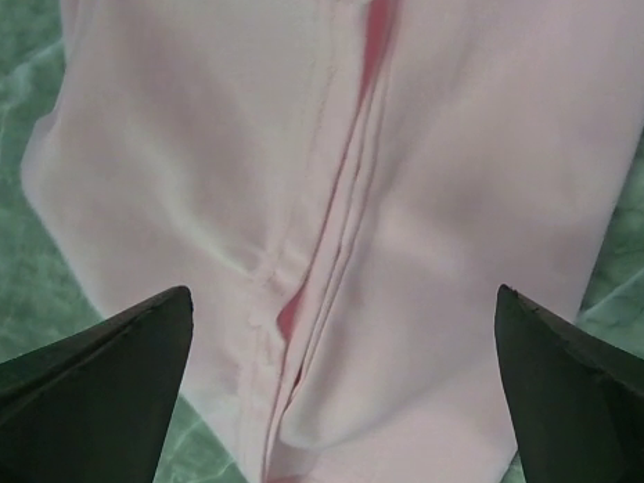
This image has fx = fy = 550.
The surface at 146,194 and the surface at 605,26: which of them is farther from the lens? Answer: The surface at 146,194
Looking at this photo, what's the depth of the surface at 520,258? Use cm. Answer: 18.1 cm
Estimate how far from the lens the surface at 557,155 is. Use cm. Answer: 16.4 cm
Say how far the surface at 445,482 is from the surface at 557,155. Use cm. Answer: 14.8 cm
